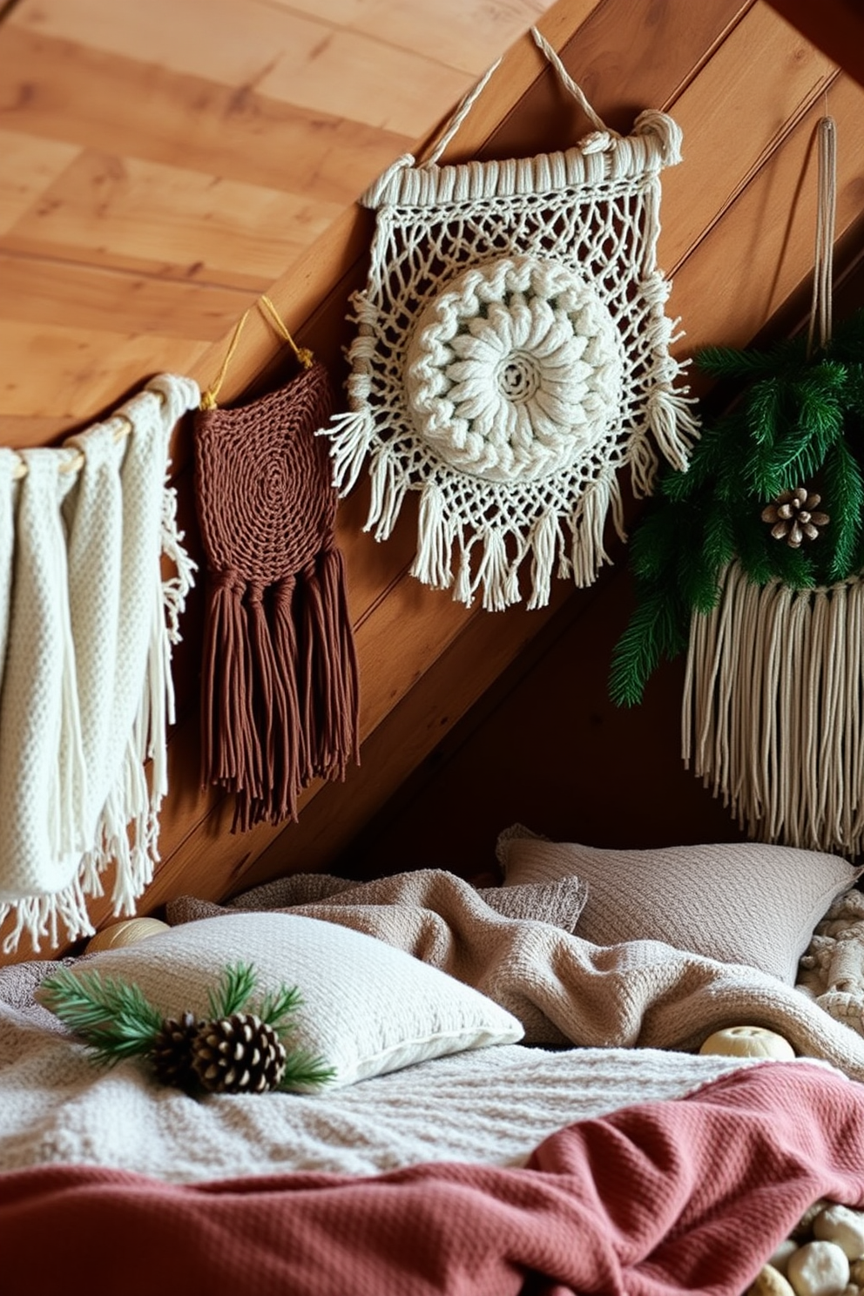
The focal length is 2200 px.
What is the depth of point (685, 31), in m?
2.452
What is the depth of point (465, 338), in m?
2.412
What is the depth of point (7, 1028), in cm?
223.7
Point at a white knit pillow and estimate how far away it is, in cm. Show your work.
Position in the image: (333, 990)
Opposite edges: (84, 959), (520, 1033)
Span in the image = sqrt((520 - 84)**2 + (1033 - 959)**2) = 442 px
Physical span ~ 44.2 cm
Distance = focal length * physical span / span in the image = 2200 * 44.2 / 442 = 220.0 cm
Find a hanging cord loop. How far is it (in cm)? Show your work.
Position in the image: (826, 236)
Opposite edges: (810, 355), (831, 117)
Span in the image = sqrt((831 - 810)**2 + (355 - 117)**2) = 239 px
Physical span ~ 28.4 cm
Distance = focal length * physical span / span in the image = 2200 * 28.4 / 239 = 261.4 cm
